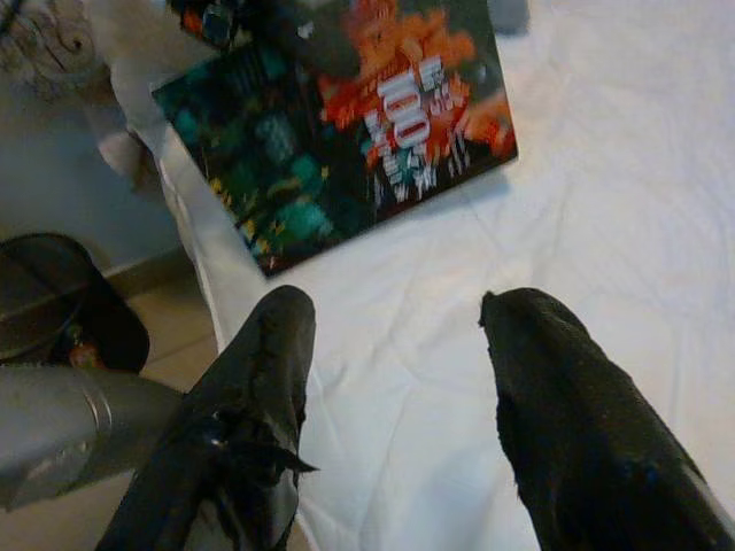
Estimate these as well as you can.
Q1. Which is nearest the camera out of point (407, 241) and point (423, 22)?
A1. Point (423, 22).

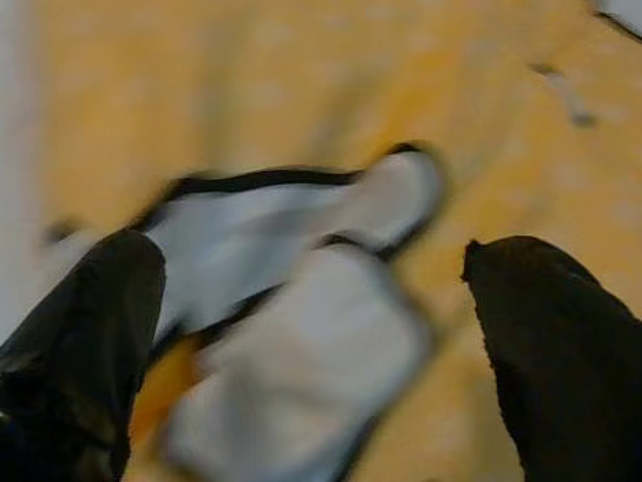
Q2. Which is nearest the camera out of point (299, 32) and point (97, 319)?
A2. Point (97, 319).

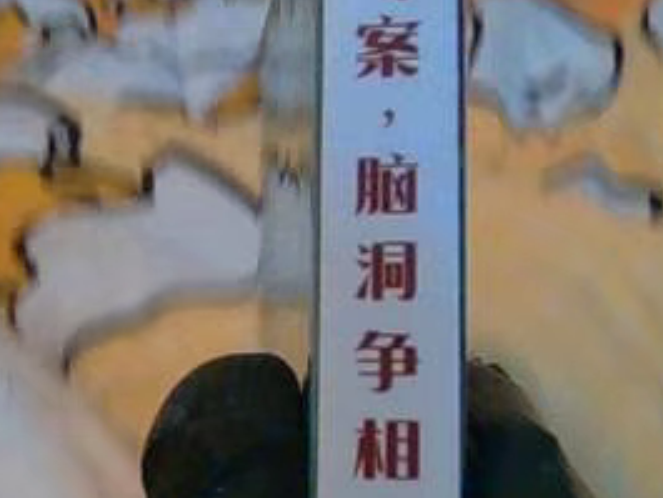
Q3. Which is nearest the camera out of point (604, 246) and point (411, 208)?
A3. Point (411, 208).

